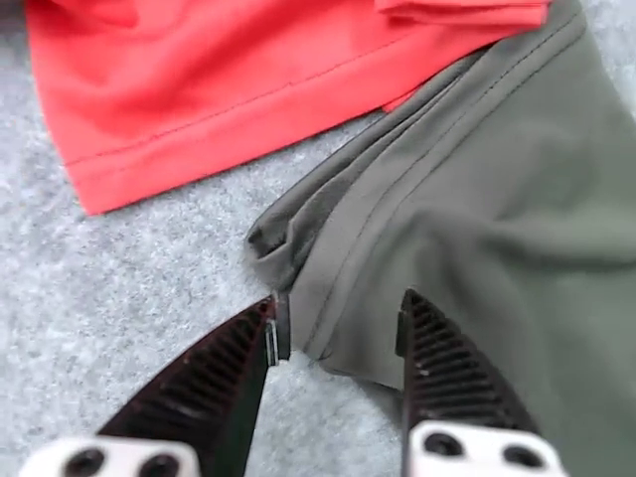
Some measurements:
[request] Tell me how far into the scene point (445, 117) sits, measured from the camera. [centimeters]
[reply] It's 16.0 centimeters away.
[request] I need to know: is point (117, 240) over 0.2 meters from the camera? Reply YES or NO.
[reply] NO.
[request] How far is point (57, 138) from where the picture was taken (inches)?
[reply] It's 5.5 inches away.
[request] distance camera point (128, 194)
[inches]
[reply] 5.7 inches from the camera.
